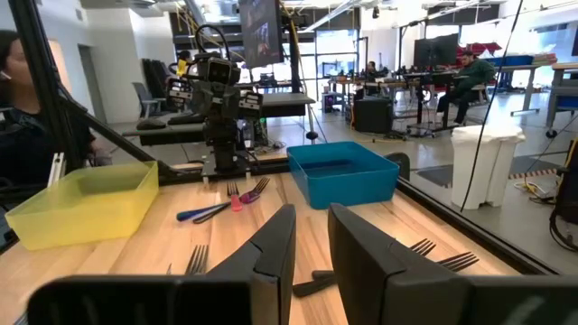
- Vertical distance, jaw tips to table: 194 mm.
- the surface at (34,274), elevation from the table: 0 mm.
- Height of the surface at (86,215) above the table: 51 mm.
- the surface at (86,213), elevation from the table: 55 mm.
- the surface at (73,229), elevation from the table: 30 mm.
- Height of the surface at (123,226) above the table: 21 mm.
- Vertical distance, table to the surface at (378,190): 27 mm.
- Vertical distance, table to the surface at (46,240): 17 mm.
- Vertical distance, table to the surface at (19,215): 67 mm.
